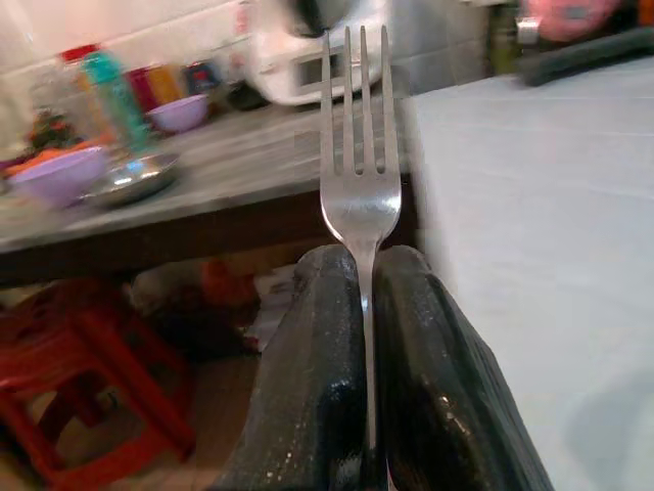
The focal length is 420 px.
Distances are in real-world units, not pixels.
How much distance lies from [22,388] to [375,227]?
1.049 metres

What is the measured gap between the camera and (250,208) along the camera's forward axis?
20.41 inches

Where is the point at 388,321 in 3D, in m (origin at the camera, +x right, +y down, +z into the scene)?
(0.011, 0.014, 0.073)

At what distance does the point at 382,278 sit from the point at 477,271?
187 mm

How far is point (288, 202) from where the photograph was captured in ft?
1.661

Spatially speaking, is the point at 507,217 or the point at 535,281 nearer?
the point at 535,281

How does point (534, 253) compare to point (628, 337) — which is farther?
point (534, 253)

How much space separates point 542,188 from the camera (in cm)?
31.8

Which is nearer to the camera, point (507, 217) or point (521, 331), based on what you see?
point (521, 331)

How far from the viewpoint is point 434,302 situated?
0.070 m

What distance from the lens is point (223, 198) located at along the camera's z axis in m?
0.512

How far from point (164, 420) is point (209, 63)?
911 mm

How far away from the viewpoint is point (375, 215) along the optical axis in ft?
0.371

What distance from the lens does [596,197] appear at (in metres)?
0.287

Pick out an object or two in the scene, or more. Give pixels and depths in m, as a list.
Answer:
- silver metal fork (360,174): 0.121 m

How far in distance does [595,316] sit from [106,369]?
3.250ft

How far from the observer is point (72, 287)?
1.004m

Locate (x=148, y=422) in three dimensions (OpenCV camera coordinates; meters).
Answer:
(-0.429, 0.439, 0.991)
